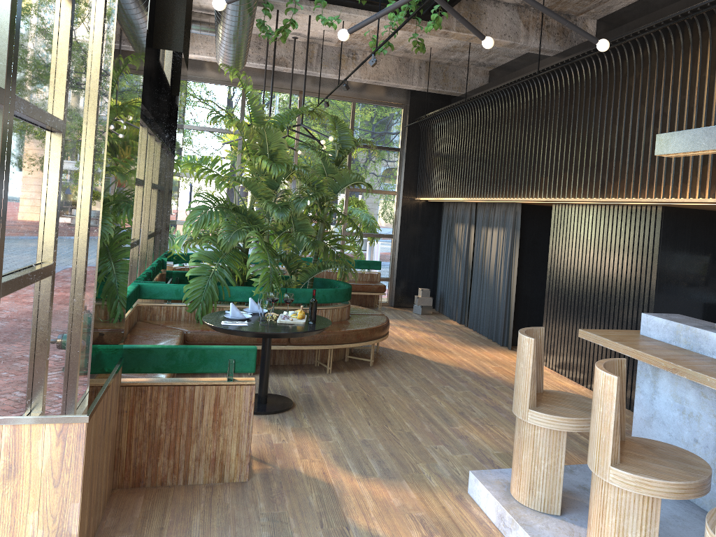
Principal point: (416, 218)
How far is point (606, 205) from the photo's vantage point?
6.73 meters

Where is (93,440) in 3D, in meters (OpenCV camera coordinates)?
(-1.52, 1.04, 2.92)

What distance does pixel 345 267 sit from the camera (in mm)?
7390

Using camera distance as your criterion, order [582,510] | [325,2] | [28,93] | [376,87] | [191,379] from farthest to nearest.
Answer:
[376,87] > [325,2] > [191,379] > [582,510] > [28,93]

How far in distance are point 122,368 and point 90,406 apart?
97cm

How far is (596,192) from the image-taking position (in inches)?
239

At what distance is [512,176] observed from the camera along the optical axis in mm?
7800

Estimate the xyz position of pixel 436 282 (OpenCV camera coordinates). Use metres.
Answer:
(0.37, 1.21, 11.74)

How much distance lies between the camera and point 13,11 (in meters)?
2.57

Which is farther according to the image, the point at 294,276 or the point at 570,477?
the point at 294,276

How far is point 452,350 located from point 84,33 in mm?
6385

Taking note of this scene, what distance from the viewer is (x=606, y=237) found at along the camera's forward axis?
669 centimetres

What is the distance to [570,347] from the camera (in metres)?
7.20

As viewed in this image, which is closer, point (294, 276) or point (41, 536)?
point (41, 536)

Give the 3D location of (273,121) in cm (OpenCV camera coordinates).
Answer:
(-185, -125, 797)

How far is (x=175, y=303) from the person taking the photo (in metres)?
6.52

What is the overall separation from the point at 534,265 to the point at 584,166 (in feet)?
9.46

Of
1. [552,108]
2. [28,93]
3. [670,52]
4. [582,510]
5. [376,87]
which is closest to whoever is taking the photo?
[28,93]

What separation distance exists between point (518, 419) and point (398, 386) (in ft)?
9.28

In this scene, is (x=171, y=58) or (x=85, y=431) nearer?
(x=85, y=431)

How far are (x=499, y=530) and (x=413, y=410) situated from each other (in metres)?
2.10

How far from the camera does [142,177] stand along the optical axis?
254 inches

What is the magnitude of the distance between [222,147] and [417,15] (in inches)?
198
